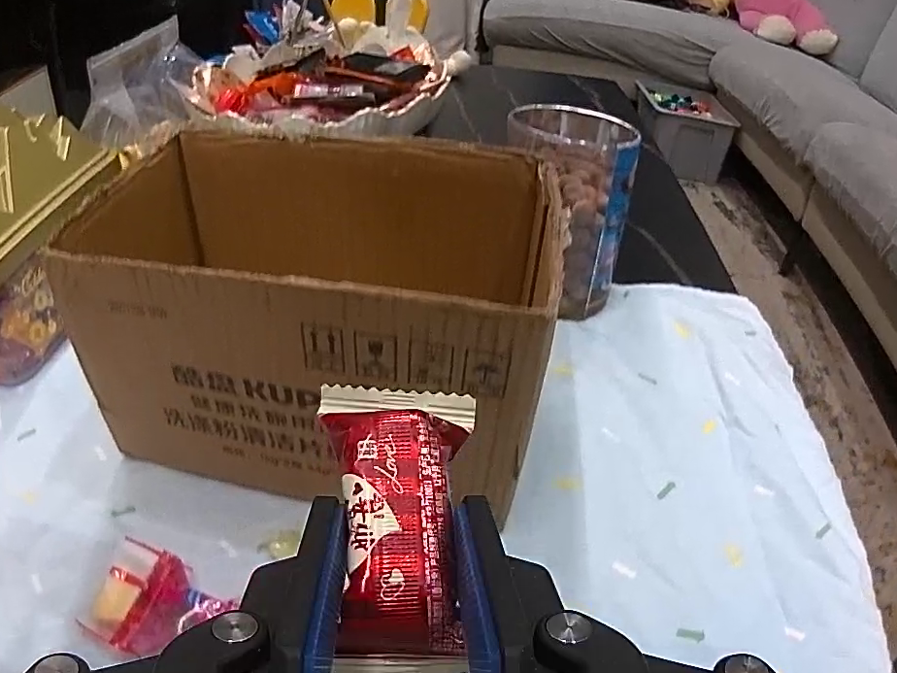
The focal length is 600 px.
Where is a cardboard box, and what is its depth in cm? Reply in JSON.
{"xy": [187, 356], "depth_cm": 25.9}
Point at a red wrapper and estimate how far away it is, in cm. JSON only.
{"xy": [392, 440], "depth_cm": 12.0}
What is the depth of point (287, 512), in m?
0.32
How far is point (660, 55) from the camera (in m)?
1.59
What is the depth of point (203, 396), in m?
0.28
